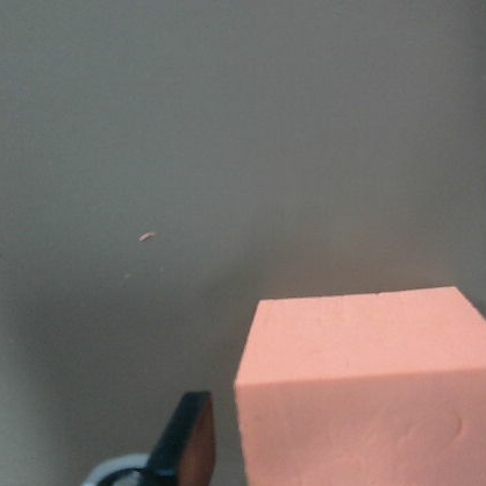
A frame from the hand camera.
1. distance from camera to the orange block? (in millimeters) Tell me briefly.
Close to 117 millimeters.
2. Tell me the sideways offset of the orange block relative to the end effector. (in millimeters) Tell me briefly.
Estimate: 2 millimeters right.
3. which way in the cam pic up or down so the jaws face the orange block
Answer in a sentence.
I'd say up.
